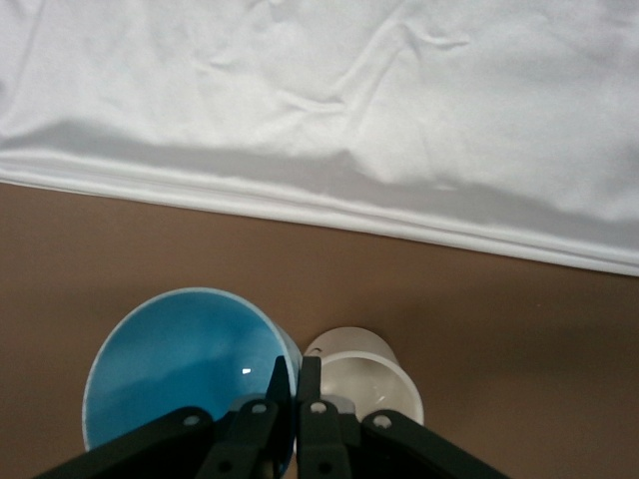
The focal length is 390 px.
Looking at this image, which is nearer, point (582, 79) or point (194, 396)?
point (194, 396)

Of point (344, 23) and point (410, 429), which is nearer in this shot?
point (410, 429)

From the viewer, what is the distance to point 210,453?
0.090m

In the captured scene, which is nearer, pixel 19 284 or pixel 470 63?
pixel 470 63

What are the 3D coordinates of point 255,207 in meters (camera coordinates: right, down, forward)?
(-0.058, -0.032, 0.335)

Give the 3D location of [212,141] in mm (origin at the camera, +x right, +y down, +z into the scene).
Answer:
(-96, -89, 336)

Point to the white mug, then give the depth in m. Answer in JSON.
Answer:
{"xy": [365, 384], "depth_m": 0.339}

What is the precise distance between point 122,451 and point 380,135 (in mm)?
295

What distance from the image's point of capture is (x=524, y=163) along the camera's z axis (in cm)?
32.9

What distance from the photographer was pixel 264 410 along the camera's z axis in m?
0.116

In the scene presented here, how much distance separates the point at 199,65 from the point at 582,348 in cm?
41.8

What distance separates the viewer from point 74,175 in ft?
1.113

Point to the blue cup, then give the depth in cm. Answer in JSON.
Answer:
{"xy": [185, 369], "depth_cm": 17.9}

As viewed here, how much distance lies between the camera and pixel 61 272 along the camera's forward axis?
349 millimetres

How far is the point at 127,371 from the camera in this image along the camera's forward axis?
156mm

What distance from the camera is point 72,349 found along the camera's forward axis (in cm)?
35.2

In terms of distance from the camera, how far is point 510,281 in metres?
0.336

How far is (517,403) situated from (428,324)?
0.350 ft

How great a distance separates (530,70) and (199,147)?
292 millimetres
